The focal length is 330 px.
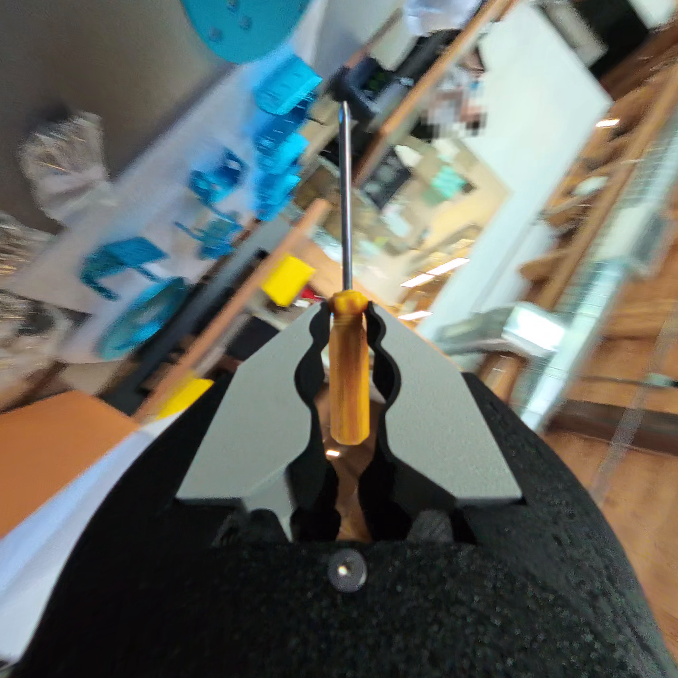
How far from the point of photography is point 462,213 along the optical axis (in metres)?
4.822

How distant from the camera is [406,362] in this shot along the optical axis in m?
0.098

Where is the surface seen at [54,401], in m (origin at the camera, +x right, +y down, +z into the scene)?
(-0.299, 0.066, 0.363)

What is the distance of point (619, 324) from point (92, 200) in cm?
388.3

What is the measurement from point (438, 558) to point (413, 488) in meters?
0.018

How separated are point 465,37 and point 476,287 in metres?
3.599

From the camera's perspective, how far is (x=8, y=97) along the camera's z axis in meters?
0.137

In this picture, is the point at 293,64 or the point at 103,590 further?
the point at 293,64

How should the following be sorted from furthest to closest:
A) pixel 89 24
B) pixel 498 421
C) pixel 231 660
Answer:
pixel 89 24 > pixel 498 421 > pixel 231 660

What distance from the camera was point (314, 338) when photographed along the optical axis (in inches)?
4.40

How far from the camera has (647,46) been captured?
4663 mm

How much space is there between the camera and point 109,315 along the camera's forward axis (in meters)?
0.312

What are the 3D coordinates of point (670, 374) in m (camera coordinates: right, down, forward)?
(2.608, 0.279, 2.467)

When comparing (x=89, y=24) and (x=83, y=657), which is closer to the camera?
(x=83, y=657)

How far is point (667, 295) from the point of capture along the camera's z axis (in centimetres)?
286.6

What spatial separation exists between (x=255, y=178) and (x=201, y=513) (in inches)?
17.10

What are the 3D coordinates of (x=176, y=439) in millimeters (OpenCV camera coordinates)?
(-36, 23, 76)

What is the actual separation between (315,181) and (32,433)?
4.506 meters

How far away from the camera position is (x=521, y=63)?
488.4cm

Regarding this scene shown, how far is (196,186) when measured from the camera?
0.284 m

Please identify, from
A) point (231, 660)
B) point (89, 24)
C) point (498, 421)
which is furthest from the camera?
point (89, 24)

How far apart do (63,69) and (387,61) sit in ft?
2.027
